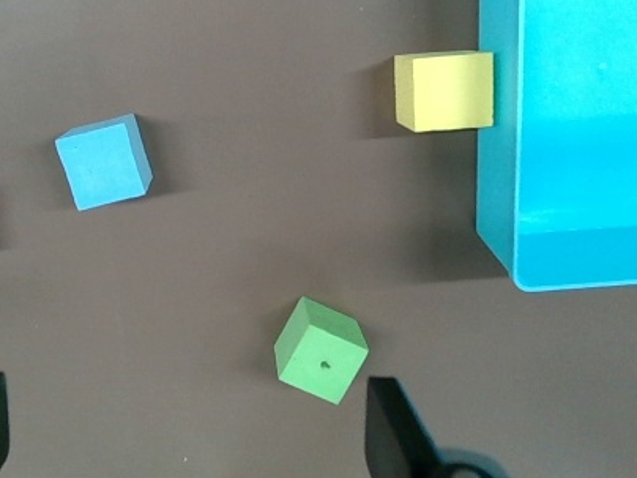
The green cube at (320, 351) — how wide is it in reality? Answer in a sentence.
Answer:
A grasp on the green cube at (320, 351) requires a jaw opening of about 8.1 cm.
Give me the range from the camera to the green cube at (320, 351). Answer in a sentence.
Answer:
The z-distance from the camera to the green cube at (320, 351) is 53.4 cm.
